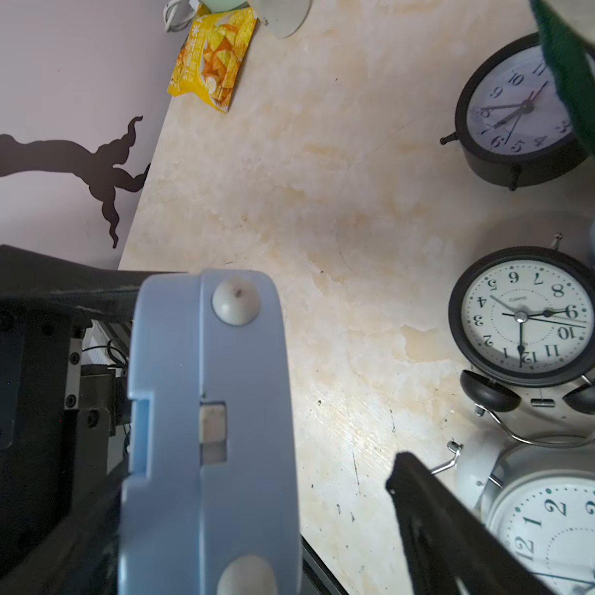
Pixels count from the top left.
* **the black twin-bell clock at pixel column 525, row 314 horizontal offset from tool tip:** right: 16 cm
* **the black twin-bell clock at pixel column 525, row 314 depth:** 21 cm
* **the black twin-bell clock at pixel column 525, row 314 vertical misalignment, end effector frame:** down: 2 cm
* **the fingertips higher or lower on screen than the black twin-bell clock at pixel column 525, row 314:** lower
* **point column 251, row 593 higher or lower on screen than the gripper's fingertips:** lower
